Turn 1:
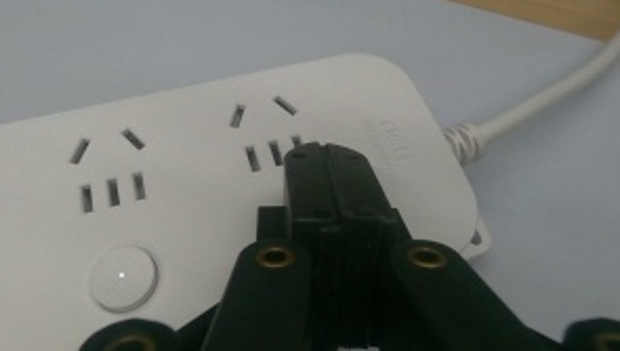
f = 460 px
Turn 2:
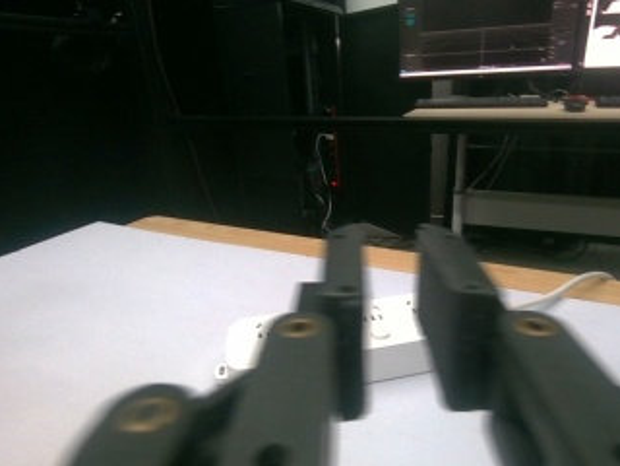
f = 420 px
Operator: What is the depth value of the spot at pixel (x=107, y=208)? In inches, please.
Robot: 50.0 inches
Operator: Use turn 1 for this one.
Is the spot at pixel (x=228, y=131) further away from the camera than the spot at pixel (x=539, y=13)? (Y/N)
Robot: N
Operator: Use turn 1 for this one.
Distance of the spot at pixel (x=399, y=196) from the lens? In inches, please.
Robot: 4.7 inches
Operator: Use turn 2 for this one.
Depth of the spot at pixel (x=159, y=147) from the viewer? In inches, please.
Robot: 52.2 inches
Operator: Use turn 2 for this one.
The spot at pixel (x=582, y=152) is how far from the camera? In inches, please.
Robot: 69.0 inches
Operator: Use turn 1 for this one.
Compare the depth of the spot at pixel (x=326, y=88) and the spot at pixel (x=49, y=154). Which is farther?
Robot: the spot at pixel (x=326, y=88)
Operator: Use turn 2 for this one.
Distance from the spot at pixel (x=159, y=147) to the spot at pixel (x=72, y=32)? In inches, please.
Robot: 14.4 inches
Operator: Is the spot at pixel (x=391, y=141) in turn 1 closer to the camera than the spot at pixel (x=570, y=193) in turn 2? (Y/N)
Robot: Y
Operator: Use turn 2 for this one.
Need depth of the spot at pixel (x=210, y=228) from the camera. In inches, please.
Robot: 28.7 inches
